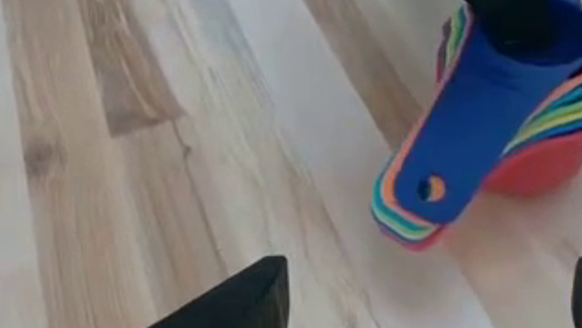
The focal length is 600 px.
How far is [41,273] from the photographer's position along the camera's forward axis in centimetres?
29.0

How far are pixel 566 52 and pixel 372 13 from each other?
0.170 metres

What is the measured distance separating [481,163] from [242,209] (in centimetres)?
12.5

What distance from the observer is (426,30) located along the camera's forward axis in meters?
0.367

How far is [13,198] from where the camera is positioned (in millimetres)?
319

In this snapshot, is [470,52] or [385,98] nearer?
[470,52]

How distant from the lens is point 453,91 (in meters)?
0.229

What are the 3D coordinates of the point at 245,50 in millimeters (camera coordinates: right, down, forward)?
(-26, -68, 370)

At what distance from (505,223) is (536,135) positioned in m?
0.058

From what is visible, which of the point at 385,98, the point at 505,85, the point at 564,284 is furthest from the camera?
the point at 385,98

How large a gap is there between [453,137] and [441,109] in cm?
1.2

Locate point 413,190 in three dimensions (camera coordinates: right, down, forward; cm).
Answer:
(4.8, 1.0, 23.0)

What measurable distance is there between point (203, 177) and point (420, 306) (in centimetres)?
12.9

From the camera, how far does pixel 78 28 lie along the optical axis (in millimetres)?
396

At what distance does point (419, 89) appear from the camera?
0.337 metres

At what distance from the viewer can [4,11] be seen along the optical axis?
411 millimetres

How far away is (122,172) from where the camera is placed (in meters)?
0.322

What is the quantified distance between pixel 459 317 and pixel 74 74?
259mm

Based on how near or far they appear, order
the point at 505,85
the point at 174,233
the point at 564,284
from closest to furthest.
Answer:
the point at 505,85 < the point at 564,284 < the point at 174,233

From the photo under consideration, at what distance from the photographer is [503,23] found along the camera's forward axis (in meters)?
0.222

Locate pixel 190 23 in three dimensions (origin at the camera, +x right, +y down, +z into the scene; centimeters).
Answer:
(-6.1, -8.8, 39.0)

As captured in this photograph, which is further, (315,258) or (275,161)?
(275,161)

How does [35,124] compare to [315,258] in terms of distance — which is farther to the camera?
[35,124]
